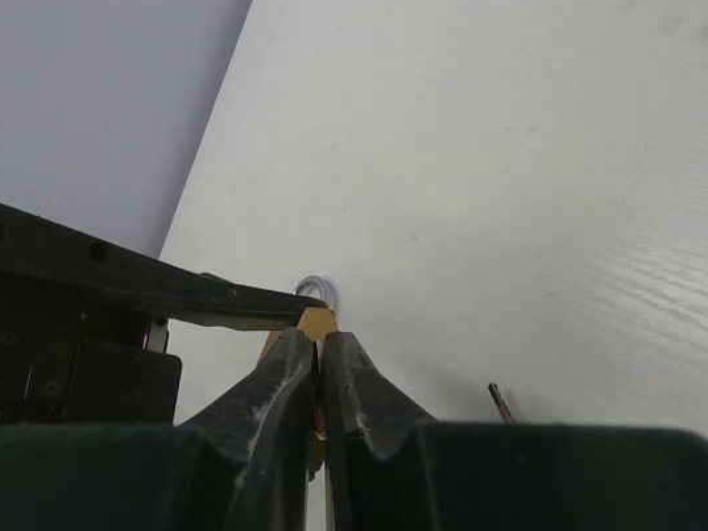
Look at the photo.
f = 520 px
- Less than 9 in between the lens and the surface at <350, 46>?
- No.
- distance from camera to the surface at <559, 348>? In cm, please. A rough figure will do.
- 25 cm.
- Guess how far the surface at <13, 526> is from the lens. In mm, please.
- Somewhere near 28 mm.
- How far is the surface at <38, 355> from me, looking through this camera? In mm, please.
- Somewhere near 173 mm.
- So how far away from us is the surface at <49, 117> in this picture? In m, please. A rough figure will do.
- The depth is 0.66 m.
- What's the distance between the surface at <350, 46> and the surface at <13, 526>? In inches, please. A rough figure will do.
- Best guess: 20 in.
